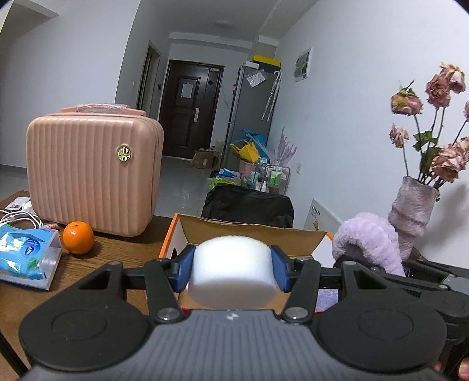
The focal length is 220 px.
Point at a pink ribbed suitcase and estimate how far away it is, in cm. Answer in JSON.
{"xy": [93, 167], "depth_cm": 33.2}
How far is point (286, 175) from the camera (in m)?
2.003
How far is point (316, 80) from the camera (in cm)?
160.3
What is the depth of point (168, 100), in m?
4.142
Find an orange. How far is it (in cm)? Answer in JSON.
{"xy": [78, 237], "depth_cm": 30.4}
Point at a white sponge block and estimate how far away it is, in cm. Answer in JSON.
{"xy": [232, 275], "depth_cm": 11.0}
